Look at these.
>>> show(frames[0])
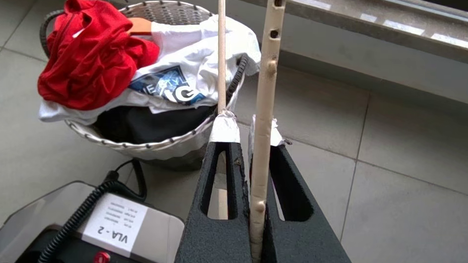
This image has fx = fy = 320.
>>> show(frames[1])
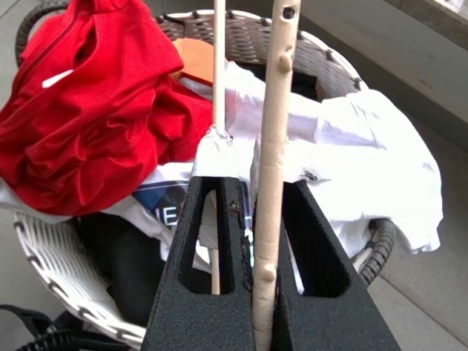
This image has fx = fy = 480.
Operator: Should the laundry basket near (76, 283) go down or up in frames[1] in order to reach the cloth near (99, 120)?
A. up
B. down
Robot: A. up
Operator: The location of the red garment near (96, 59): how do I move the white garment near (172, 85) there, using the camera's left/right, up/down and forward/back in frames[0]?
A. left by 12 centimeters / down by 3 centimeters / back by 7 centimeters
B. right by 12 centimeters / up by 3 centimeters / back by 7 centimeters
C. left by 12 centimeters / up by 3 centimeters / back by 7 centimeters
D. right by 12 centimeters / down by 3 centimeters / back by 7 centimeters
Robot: C. left by 12 centimeters / up by 3 centimeters / back by 7 centimeters
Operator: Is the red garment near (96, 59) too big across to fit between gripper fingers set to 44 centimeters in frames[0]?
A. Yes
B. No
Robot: B. No
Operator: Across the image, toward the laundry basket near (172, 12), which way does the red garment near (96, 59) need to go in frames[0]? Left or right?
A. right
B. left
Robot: A. right
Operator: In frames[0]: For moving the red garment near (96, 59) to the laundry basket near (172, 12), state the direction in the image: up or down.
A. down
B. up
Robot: B. up
